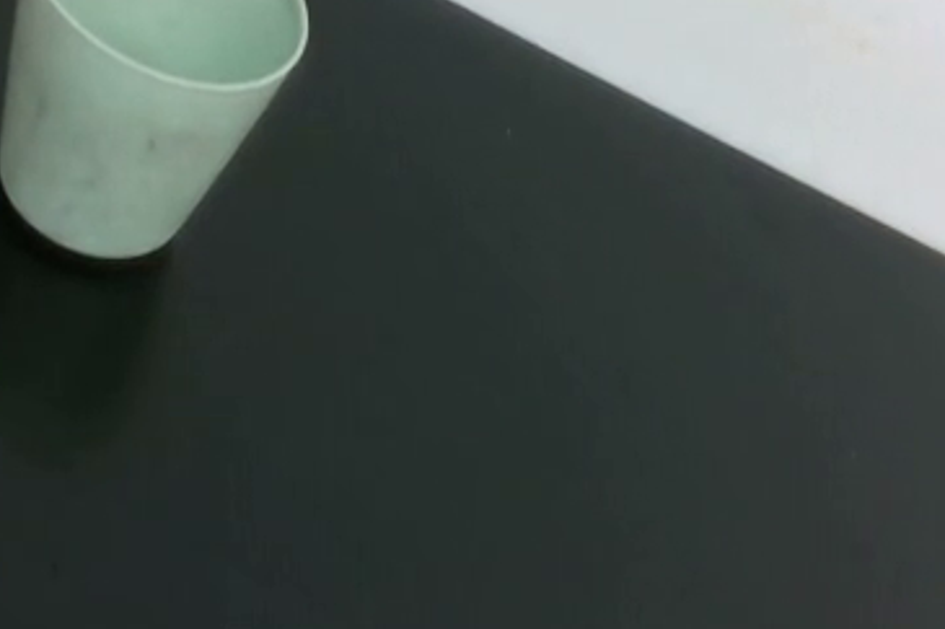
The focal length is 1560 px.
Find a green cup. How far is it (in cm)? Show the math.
Location: (164, 24)
Opposite edges: (10, 53), (277, 88)
Size in the image = √((277 - 10)² + (88 - 53)²) = 269 px
True size ≈ 8.4 cm
Depth = focal length × true size / size in the image = 1560 × 8.4 / 269 = 48.7 cm
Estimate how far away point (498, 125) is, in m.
0.675
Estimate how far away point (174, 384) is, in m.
0.523
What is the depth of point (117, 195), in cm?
51.0
